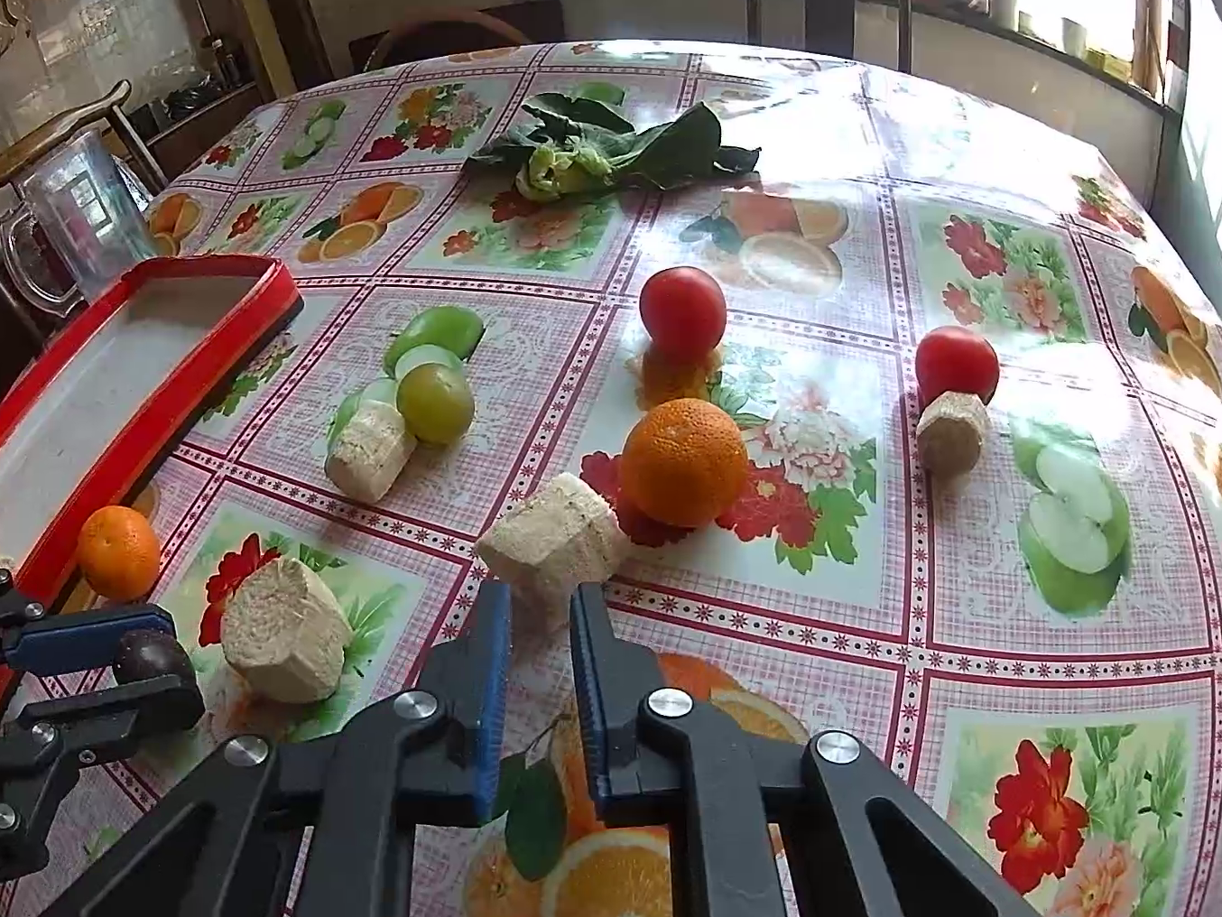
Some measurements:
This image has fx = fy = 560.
Tell which is farther away: the red-rimmed tray at <106, 401> or the pale chunk at <282, 633>.
the red-rimmed tray
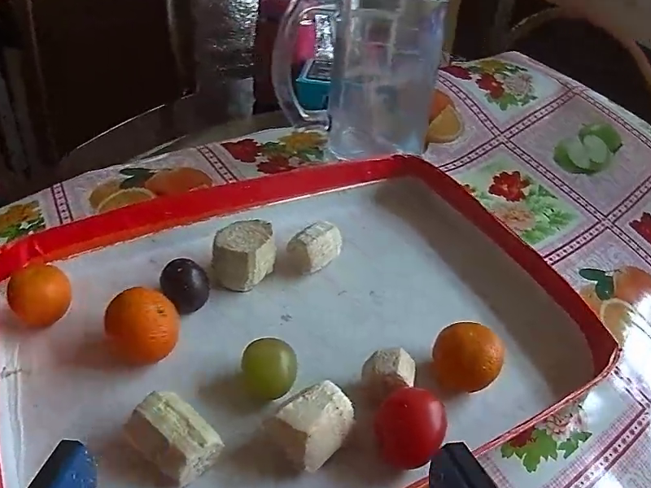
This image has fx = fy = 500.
Tell which is farther away: the red tomato at <411, 415> or the dark purple fruit at <185, 283>.
the dark purple fruit
